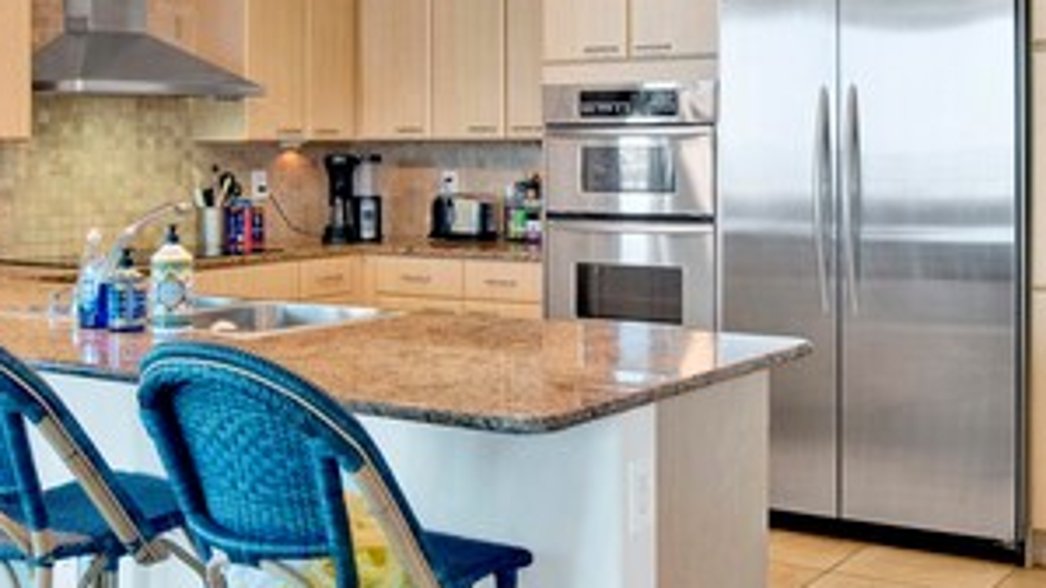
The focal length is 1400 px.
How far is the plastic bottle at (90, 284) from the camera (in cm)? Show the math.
Edge pixels: (91, 228), (90, 329)
Physical span ~ 21.9 cm
Span in pixels = sqrt((91 - 90)**2 + (329 - 228)**2) = 101 px
Depth = focal length * physical span / span in pixels = 1400 * 21.9 / 101 = 303.6 cm
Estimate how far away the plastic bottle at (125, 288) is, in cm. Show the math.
Edge pixels: (123, 245), (126, 331)
Physical span ~ 18.8 cm
Span in pixels = sqrt((126 - 123)**2 + (331 - 245)**2) = 86 px
Depth = focal length * physical span / span in pixels = 1400 * 18.8 / 86 = 306.0 cm
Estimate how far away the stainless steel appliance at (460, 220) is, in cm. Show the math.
Edge pixels: (430, 216), (498, 216)
Physical span ~ 28.3 cm
Span in pixels = 498 - 430 = 68 px
Depth = focal length * physical span / span in pixels = 1400 * 28.3 / 68 = 582.6 cm
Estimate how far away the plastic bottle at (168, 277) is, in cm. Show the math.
Edge pixels: (172, 224), (170, 330)
Physical span ~ 23.1 cm
Span in pixels = sqrt((172 - 170)**2 + (330 - 224)**2) = 106 px
Depth = focal length * physical span / span in pixels = 1400 * 23.1 / 106 = 305.1 cm
